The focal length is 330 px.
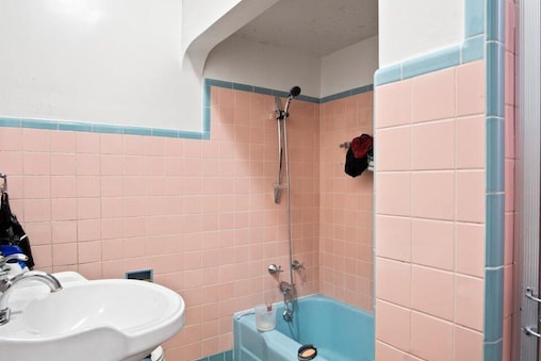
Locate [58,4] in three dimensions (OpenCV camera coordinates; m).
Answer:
(-1.06, -0.88, 1.71)

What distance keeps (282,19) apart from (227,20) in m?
0.52

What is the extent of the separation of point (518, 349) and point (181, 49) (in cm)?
208

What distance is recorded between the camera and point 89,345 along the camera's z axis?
784 millimetres

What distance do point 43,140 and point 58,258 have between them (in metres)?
0.59

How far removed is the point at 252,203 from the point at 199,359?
3.43 ft

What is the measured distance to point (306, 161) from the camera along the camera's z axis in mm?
2558

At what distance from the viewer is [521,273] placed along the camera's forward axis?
2.55 feet

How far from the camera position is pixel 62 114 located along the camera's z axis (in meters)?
1.73

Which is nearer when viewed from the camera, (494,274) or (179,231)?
(494,274)

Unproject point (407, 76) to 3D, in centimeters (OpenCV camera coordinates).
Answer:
(38, -29, 89)

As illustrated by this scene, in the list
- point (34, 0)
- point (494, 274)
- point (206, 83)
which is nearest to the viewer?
point (494, 274)

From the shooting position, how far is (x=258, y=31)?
2167 mm

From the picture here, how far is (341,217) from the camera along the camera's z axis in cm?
246

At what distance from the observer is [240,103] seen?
2.25 m

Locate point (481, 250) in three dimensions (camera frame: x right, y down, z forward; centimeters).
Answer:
(50, 17, 74)

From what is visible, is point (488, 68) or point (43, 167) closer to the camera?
point (488, 68)

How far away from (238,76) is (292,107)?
18.8 inches

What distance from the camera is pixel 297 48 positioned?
2465mm

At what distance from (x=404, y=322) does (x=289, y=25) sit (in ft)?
6.07

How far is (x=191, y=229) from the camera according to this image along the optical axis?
2.06m

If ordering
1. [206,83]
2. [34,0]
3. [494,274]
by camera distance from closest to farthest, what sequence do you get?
1. [494,274]
2. [34,0]
3. [206,83]

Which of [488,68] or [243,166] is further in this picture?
[243,166]
